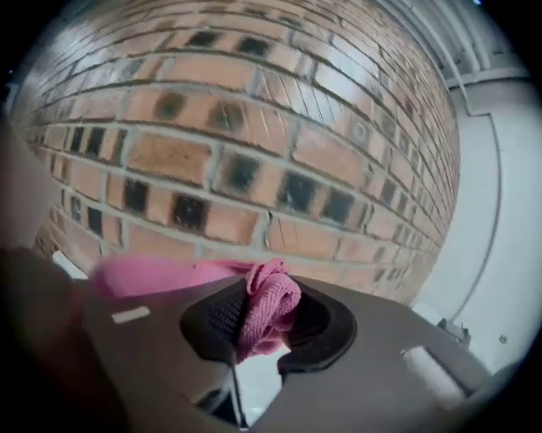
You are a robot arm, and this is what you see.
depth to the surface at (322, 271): 196 mm
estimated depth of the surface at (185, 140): 111 mm
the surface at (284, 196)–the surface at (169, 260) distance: 171 mm
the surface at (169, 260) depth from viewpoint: 138 mm
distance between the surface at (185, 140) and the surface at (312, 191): 158 mm
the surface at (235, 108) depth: 112 mm
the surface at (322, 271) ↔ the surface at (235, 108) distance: 259 mm
